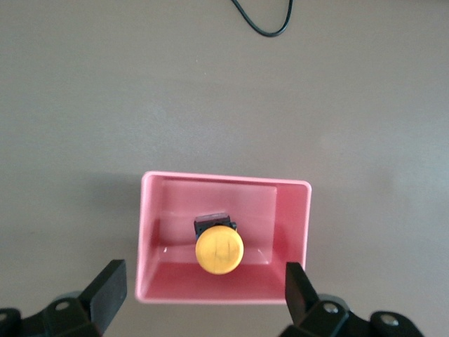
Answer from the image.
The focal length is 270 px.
Would moving the gripper 4 cm in its pointing direction leave it still before the pink bin at (149, 239)?
=> yes
if the hand moves 3 cm straight ahead, does it still fall short of the yellow button at (218, 250)
=> yes
Sideways move to line up with the pink bin at (149, 239), please.
=> Looks like 5.8 cm to the left.
